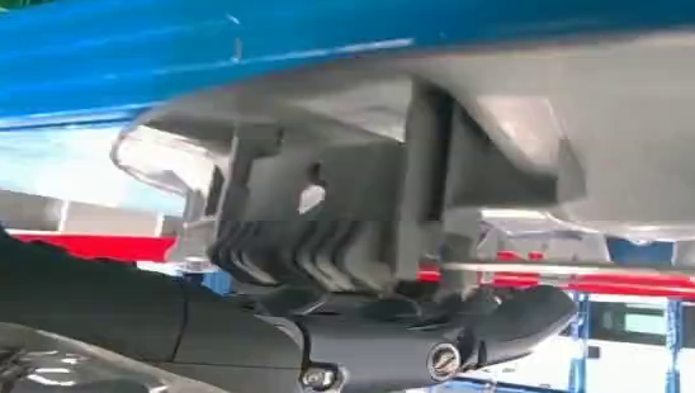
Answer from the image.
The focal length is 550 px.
Operator: I want to know how far the spot at pixel (42, 76) is from the spot at pixel (464, 143).
(1) 36.9 cm
(2) 16.6 cm
(3) 54.9 cm
(4) 24.8 cm
Robot: 2
Operator: the spot at pixel (42, 76) further from lens than the hubcap at (636, 150)
(1) Yes
(2) No
Robot: 1
Operator: Compute the depth of the spot at pixel (84, 58) in camera coordinates.
(1) 19.8 cm
(2) 31.8 cm
Robot: 1
Operator: Judging from the image, how far is the spot at pixel (567, 109) from the hubcap at (636, 150)?
Robot: 1.6 cm.
Operator: Say the depth of the spot at pixel (567, 109).
(1) 16.0 cm
(2) 7.5 cm
(3) 11.0 cm
(4) 5.2 cm
Robot: 3
Operator: Please compute the straight-line distance between the spot at pixel (661, 6) and the spot at pixel (441, 189).
(1) 6.2 cm
(2) 11.3 cm
Robot: 1
Operator: What's the range from the camera to the spot at pixel (441, 189)?
(1) 5.6 cm
(2) 11.5 cm
(3) 23.2 cm
Robot: 2
Operator: Need depth of the spot at pixel (396, 77) from the camera.
(1) 8.0 cm
(2) 12.3 cm
Robot: 2
